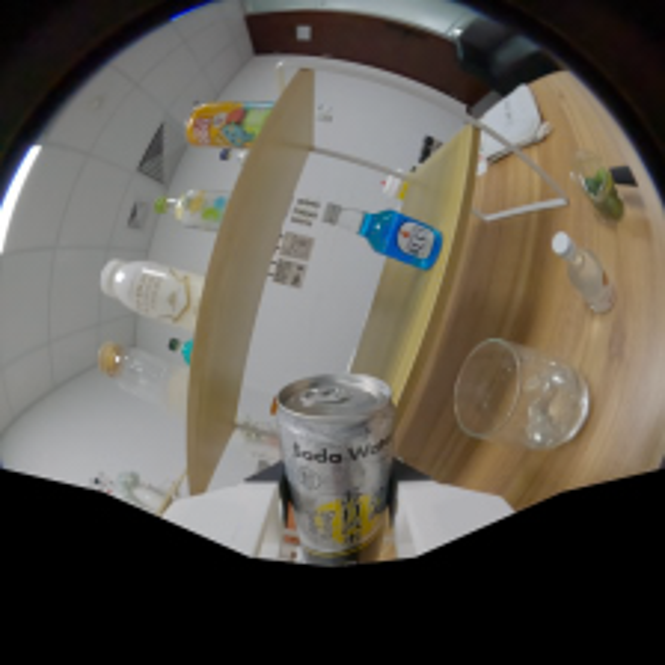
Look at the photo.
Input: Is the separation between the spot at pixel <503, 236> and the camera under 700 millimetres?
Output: Yep
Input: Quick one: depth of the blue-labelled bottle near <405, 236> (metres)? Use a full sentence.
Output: The camera is separated from the blue-labelled bottle near <405, 236> by 0.188 metres.
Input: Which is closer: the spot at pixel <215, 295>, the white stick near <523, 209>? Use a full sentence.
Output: Between the spot at pixel <215, 295> and the white stick near <523, 209>, the one that comes first in depth is the spot at pixel <215, 295>.
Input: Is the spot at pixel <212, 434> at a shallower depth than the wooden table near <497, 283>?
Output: Yep
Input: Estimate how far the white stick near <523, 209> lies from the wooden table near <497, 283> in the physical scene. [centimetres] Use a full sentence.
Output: A string stretched from the wooden table near <497, 283> to the white stick near <523, 209> would measure 12.5 centimetres.
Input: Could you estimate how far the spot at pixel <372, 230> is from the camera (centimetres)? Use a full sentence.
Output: The spot at pixel <372, 230> has a depth from the camera of 19.5 centimetres.
